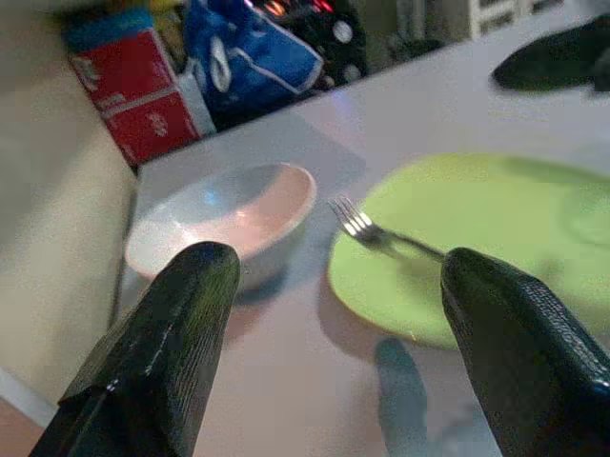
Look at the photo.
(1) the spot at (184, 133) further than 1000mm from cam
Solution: Nope.
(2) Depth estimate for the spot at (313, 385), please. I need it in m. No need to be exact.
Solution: Approx. 0.24m.
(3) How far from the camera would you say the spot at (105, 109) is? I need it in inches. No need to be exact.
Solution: Approx. 27in.
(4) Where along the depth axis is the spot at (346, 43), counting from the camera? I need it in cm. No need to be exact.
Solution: Approx. 99cm.
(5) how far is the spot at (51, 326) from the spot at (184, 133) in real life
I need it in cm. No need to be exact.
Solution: Approx. 51cm.
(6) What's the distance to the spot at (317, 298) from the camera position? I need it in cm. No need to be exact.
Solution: Approx. 29cm.
